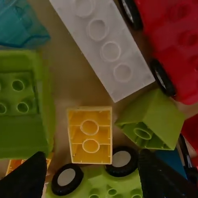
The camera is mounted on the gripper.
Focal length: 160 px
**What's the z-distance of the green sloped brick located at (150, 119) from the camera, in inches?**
4.2 inches

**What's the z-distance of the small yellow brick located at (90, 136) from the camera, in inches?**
4.8 inches

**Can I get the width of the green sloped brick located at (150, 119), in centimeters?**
4.3 centimeters

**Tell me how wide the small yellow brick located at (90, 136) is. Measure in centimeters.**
3.2 centimeters

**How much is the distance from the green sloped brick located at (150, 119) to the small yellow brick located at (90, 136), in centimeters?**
4.6 centimeters

